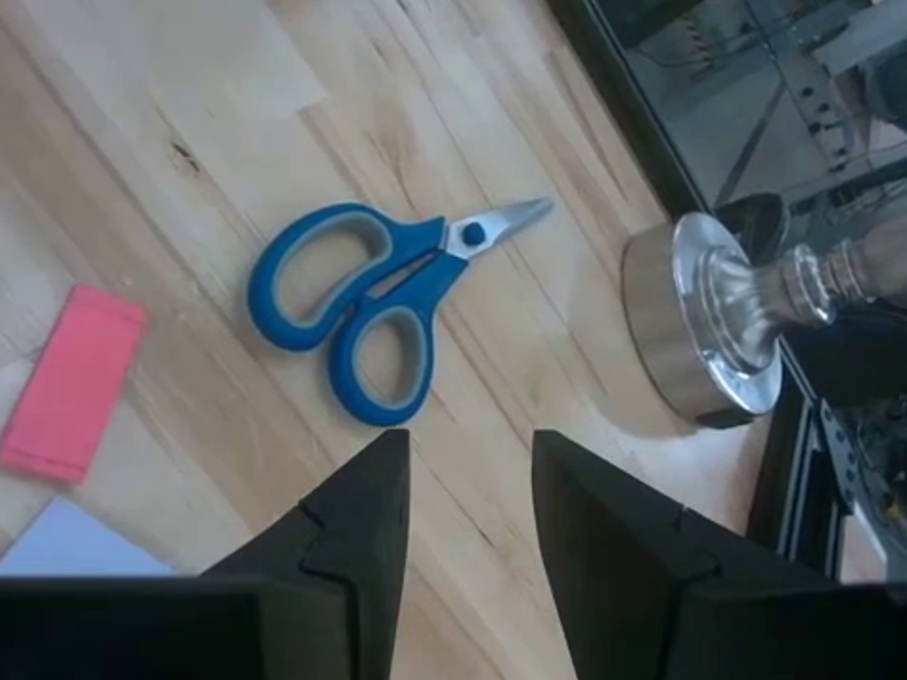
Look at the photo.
> Is the small pink eraser within reach for the gripper fingertips if they can only go 0.06 metres in a straight line?
1. Yes
2. No
2
> Horizontally in the photo, is the path from the small pink eraser to the scissors to the right or to the left?
1. left
2. right
2
> In camera depth, does carrying the scissors to the small pink eraser take it farther from the lens or closer to the lens?
1. farther
2. closer
2
> With the small pink eraser as the reference, is the scissors down or up on screen?
1. up
2. down
1
